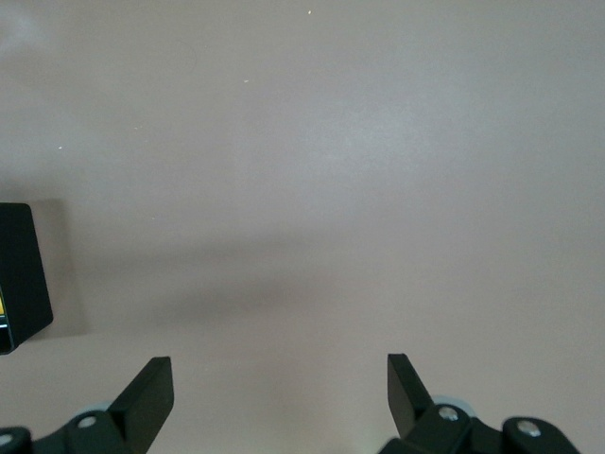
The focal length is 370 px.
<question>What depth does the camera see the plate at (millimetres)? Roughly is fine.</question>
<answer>I don't see the plate anywhere in the frame.</answer>
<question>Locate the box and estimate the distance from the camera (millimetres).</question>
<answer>20,275, 584 millimeters</answer>
